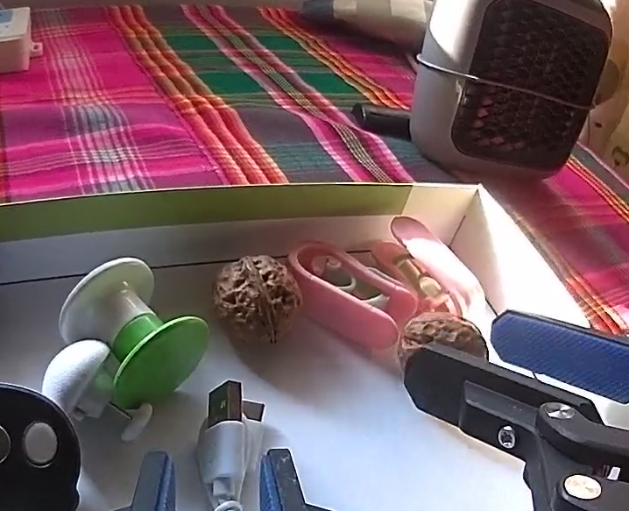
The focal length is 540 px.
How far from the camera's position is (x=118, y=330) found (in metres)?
0.141

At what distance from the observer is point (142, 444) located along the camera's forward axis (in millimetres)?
141

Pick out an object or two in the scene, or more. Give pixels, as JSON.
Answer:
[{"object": "cable", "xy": [229, 506]}]

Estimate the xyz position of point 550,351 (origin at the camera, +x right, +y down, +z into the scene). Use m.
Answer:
(0.077, 0.028, 0.161)

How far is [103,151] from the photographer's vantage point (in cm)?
24.8

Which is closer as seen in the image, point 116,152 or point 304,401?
point 304,401

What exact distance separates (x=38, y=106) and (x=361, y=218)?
18.9 centimetres

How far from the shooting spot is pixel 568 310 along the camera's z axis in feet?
0.619

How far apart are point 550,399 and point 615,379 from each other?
0.049 m

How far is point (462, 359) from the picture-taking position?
0.429 feet

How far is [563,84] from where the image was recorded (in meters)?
0.286

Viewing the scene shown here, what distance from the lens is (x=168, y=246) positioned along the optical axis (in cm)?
18.7

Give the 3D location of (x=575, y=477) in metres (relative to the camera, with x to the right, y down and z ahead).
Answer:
(0.048, 0.036, 0.082)

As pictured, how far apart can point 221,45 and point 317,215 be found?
25.0cm

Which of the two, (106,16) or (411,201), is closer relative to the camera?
(411,201)

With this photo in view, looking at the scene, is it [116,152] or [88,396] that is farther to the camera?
[116,152]

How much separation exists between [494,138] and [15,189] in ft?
0.830

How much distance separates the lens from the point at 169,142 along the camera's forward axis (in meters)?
0.264
